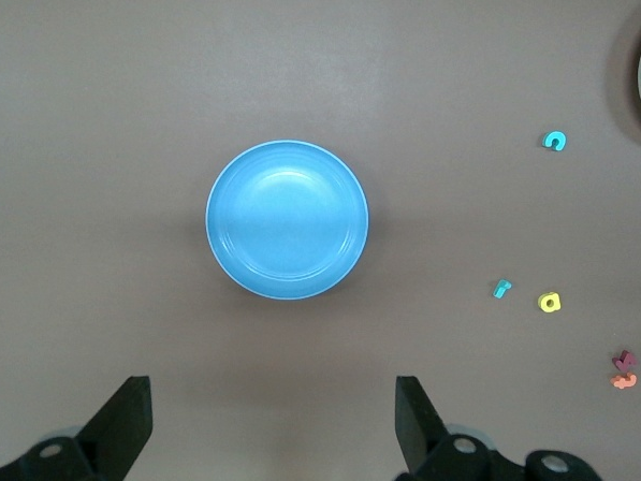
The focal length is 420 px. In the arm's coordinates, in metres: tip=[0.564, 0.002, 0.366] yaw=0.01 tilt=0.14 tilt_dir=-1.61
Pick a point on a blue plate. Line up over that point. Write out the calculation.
Blue plate: pixel (287, 220)
Where the gripper would land: (294, 210)
Gap right in the picture ~ -0.010 m
Gap up in the picture ~ -0.014 m
Picture right, in the arm's axes = (cos(yaw), sin(yaw)) = (cos(0.01), sin(0.01)) = (1.000, 0.010)
Picture up, in the arm's axes = (-sin(yaw), cos(yaw)) = (-0.010, 1.000)
Move = gap right * picture right + gap up * picture up = -0.010 * (1.000, 0.010) + (-0.014) * (-0.010, 1.000) = (-0.010, -0.014) m
New position = tip + move = (0.564, 0.002) + (-0.010, -0.014) = (0.554, -0.012) m
Distance to move = sqrt((-0.010)**2 + (-0.014)**2) = 0.017 m
Already lined up (within 0.02 m)? 0.017 < 0.02, so yes
